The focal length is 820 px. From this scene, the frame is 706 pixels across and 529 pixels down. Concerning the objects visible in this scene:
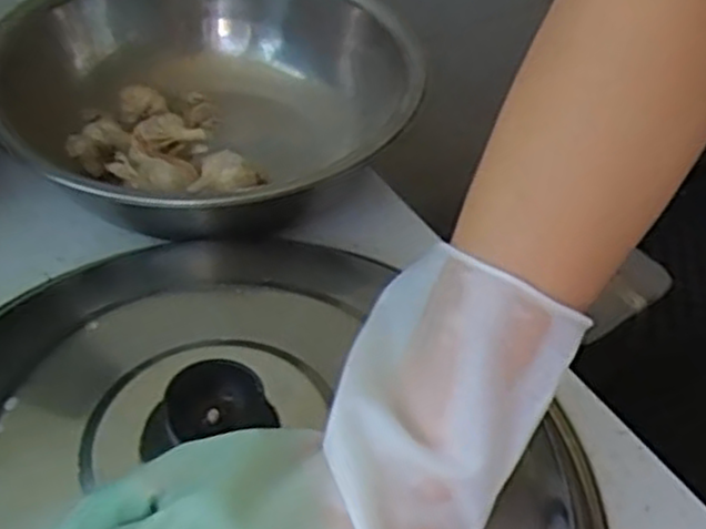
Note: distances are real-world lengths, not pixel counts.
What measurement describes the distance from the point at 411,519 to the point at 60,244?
31.7cm

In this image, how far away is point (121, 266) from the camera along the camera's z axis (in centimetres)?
47.0

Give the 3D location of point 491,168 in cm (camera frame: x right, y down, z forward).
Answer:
(5.1, -3.5, 30.2)

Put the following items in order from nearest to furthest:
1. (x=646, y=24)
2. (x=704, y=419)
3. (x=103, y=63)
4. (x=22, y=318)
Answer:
(x=646, y=24) < (x=22, y=318) < (x=103, y=63) < (x=704, y=419)

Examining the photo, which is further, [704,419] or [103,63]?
[704,419]

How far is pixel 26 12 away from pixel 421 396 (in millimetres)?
402

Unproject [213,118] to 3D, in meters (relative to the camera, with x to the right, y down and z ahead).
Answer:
(-0.103, -0.108, 0.606)

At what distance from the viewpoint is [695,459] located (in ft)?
4.653

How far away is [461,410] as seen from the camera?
296mm

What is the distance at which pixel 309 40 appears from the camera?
1.919 feet

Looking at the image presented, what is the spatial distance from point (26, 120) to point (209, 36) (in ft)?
0.493

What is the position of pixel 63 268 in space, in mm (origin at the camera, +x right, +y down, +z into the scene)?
(-176, 3, 499)

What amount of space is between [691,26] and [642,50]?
1.7 centimetres

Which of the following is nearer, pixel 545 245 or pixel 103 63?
pixel 545 245

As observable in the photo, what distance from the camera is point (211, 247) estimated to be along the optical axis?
0.476 m

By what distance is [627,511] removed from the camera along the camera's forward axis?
1.337 feet

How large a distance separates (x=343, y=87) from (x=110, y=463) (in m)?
0.314

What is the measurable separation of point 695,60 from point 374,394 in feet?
0.536

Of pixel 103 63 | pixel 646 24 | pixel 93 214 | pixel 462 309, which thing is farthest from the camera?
pixel 103 63

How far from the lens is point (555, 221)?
287 mm

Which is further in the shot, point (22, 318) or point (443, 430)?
point (22, 318)

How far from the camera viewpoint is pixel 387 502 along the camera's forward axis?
29.2cm

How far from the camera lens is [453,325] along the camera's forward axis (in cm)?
30.1
